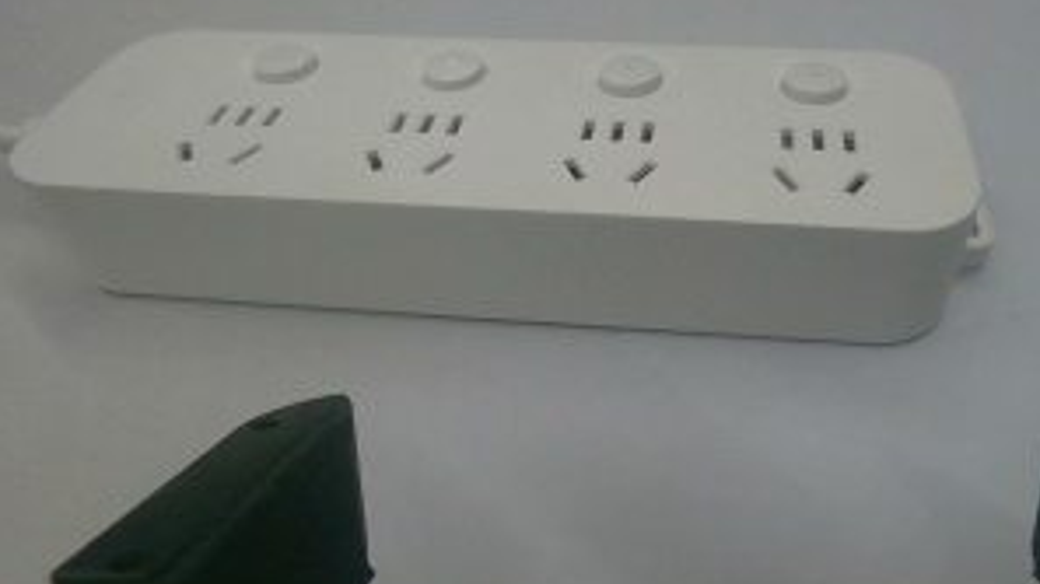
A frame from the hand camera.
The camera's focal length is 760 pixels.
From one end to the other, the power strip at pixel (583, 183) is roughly 19.6 centimetres.
